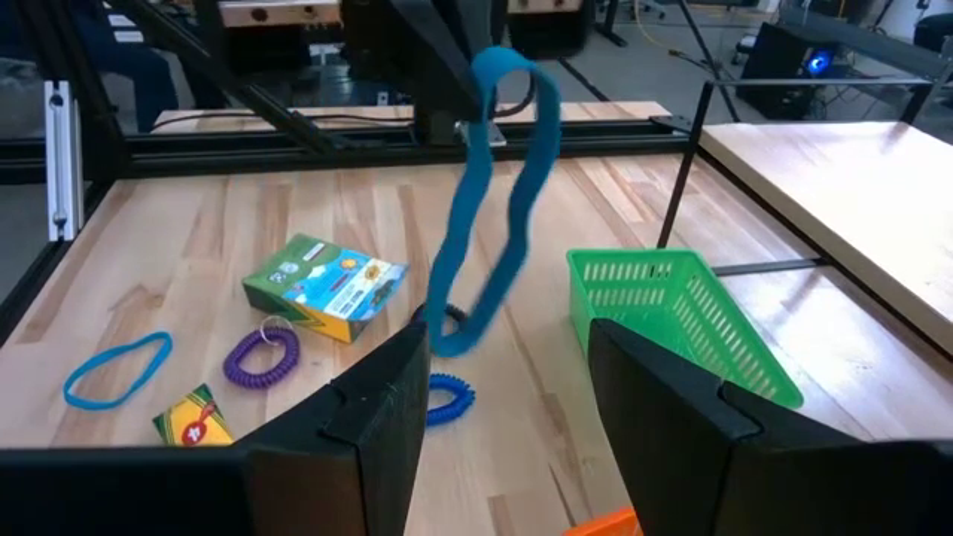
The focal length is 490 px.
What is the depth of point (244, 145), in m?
0.574
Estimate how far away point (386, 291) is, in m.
0.379
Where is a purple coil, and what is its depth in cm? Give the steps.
Position in the image: (243, 378)
Endpoints: (237, 383), (290, 331)
Apparent size = √((290 − 237)² + (383 − 331)²) = 74 px
Real size ≈ 5.1 cm
Distance from the camera = focal length × real size ÷ apparent size = 490 × 5.1 ÷ 74 = 33.8 cm
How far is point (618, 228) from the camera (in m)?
0.517
